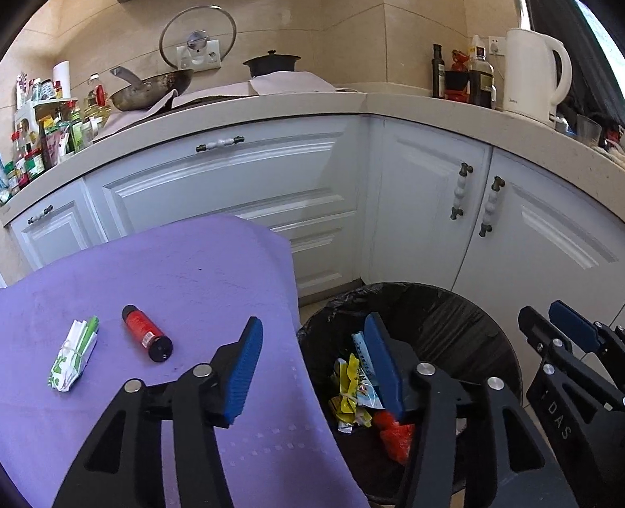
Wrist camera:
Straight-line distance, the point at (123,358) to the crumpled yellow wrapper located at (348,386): 263 mm.
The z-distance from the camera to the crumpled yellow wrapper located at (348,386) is 288 mm.
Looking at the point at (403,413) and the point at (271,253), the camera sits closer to the point at (403,413).
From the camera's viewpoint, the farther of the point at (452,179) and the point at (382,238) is the point at (382,238).
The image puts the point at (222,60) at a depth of 781 mm.
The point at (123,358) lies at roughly 153 mm from the camera.
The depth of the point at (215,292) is 220 mm.
